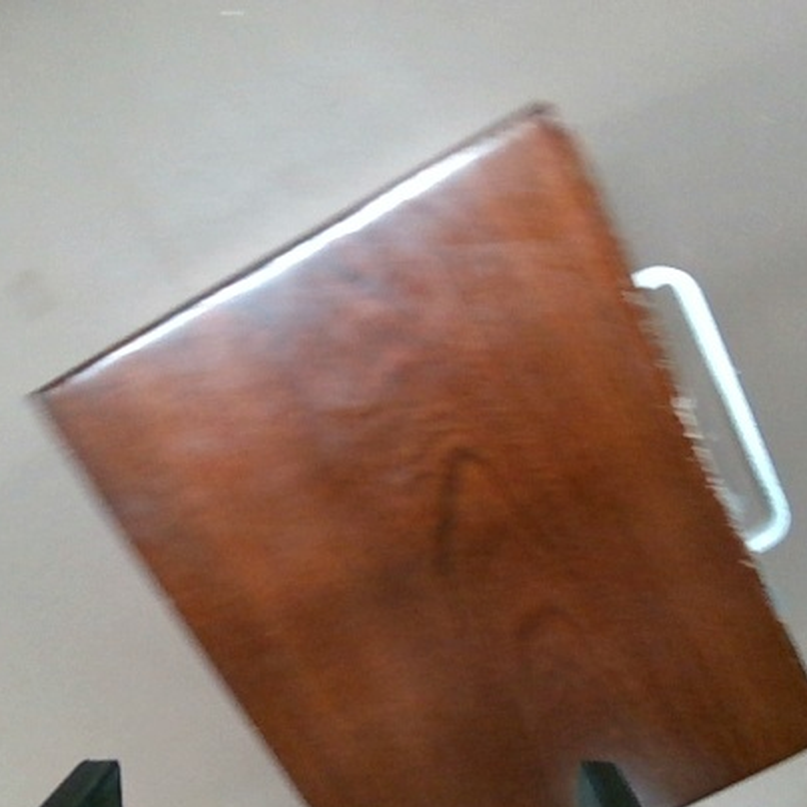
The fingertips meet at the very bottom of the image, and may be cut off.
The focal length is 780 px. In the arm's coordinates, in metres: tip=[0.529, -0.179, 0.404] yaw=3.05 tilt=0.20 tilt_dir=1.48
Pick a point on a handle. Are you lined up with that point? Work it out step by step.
Handle: pixel (778, 524)
Going straight down, the gripper lands at: (375, 498)
Offset right in the picture ≈ 0.218 m
Offset up in the picture ≈ -0.038 m
Picture right, in the arm's axes = (cos(yaw), sin(yaw)) = (cos(3.05), sin(3.05)) = (-0.996, 0.091)
Picture up, in the arm's axes = (-sin(yaw), cos(yaw)) = (-0.091, -0.996)
Move = offset right · picture right + offset up · picture up = 0.218 · (-0.996, 0.091) + (-0.038) · (-0.091, -0.996) = (-0.214, 0.058) m
New position = tip + move = (0.529, -0.179) + (-0.214, 0.058) = (0.315, -0.121) m
Length of the move = √((-0.214)² + 0.058²) = 0.222 m
Lined up (within 0.02 m)? 0.222 ≥ 0.02, so no
